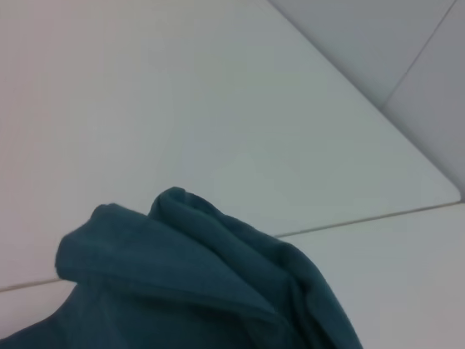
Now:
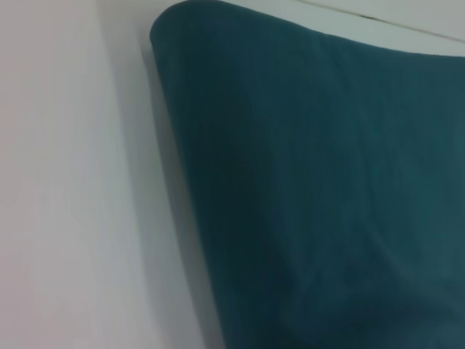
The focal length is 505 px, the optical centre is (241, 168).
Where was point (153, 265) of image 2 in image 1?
out of view
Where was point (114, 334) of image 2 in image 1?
out of view
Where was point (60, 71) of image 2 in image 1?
out of view
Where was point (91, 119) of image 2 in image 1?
out of view
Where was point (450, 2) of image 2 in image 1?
[267, 200]
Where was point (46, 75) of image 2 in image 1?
out of view
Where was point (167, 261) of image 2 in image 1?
out of view
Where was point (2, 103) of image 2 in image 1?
out of view
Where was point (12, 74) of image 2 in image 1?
out of view
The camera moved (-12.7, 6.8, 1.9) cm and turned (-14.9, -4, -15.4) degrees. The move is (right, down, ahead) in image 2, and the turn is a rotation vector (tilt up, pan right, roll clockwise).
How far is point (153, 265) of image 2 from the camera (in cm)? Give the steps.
Match in image 1: out of view, so can't triangulate
Depth ≈ 20.7 cm
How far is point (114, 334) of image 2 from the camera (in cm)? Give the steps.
Match in image 1: out of view, so can't triangulate
Depth ≈ 18.7 cm
